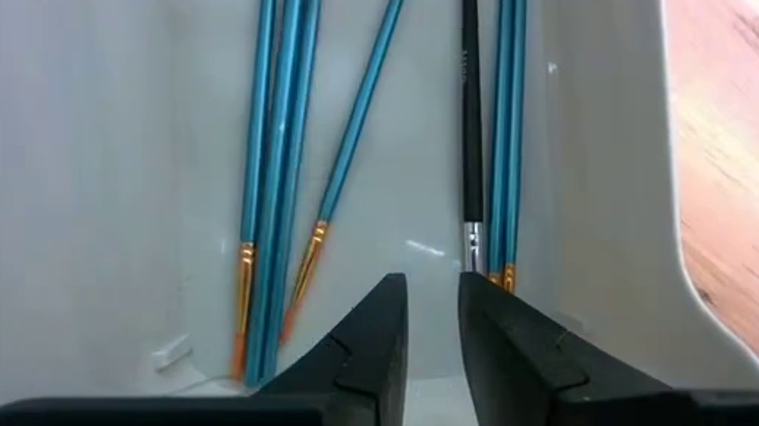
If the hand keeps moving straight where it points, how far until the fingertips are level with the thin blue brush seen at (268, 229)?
4.8 cm
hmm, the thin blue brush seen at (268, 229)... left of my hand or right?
left
